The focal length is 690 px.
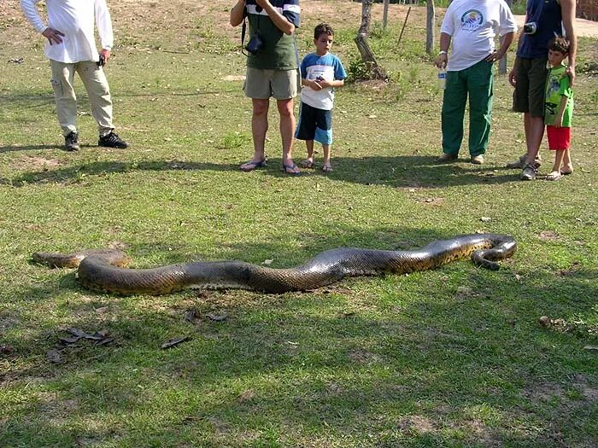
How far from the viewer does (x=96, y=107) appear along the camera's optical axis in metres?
8.96

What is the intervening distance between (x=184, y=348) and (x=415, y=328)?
4.86ft

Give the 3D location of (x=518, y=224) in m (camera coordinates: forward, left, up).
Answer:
(6.75, -2.14, 0.00)

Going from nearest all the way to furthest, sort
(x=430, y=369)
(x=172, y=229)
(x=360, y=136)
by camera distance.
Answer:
(x=430, y=369) < (x=172, y=229) < (x=360, y=136)

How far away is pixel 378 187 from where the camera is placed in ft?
25.9

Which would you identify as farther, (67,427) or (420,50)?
(420,50)

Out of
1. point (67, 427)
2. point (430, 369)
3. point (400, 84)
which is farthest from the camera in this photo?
point (400, 84)

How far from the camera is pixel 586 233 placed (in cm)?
650

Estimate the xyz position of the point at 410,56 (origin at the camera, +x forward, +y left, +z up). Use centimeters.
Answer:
(1906, -307, 461)

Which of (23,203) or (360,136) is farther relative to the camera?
(360,136)

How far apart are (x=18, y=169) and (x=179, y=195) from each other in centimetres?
217

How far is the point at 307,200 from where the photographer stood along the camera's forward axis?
7246 mm

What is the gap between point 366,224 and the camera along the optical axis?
21.6 ft

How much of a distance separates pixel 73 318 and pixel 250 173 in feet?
13.0

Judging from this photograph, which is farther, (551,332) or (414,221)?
(414,221)

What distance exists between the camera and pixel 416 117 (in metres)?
12.1

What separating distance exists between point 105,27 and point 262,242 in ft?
14.8

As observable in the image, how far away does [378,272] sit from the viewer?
5355 mm

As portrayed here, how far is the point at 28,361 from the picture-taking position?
3.93 metres

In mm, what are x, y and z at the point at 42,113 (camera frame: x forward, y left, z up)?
(11008, 4078, 1751)

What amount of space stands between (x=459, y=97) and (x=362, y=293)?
4.66 metres

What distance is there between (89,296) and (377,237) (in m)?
2.61

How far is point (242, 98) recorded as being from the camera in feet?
42.9
